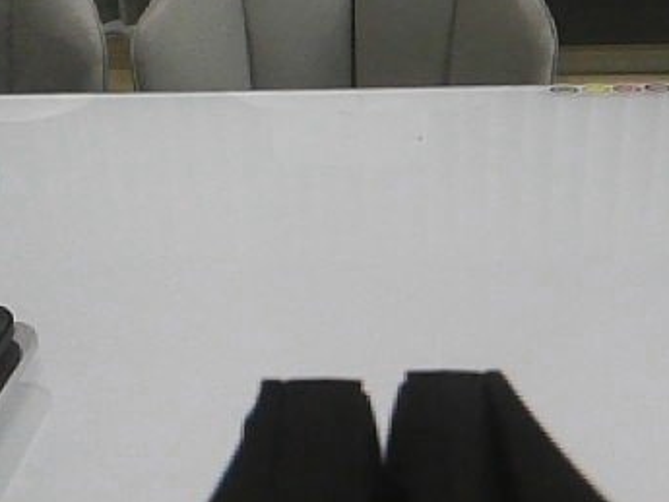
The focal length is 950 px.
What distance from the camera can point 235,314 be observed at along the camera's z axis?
523 millimetres

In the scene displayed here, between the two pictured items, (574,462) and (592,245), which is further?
(592,245)

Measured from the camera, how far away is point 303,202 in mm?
651

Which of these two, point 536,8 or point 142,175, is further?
point 536,8

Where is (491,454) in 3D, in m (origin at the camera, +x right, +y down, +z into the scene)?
(0.017, 0.022, 0.105)

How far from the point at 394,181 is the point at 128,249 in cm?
19.5

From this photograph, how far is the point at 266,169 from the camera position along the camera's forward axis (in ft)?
2.318

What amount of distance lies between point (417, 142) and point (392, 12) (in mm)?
418

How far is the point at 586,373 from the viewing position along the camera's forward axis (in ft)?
1.517

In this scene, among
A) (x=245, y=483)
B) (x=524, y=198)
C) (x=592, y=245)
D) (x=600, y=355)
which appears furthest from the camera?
(x=524, y=198)

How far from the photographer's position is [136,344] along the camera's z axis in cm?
50.0

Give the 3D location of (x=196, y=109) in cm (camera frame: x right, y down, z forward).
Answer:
(-12.1, -12.5, 83.6)

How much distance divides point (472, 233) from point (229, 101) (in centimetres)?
33.7

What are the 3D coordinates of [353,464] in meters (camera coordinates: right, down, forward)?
(0.002, 0.022, 0.102)

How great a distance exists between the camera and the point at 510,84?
1.027m

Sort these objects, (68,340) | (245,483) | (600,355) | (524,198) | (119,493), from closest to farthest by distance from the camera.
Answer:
1. (245,483)
2. (119,493)
3. (600,355)
4. (68,340)
5. (524,198)

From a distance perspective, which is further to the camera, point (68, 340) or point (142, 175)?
point (142, 175)

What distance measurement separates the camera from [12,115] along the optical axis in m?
0.843

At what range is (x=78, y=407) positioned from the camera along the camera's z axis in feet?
1.482

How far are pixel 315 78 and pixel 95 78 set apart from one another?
25.8cm

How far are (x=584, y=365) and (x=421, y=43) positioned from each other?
2.325 ft

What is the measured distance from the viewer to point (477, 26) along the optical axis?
105.3 cm

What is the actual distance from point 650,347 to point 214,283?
9.51 inches
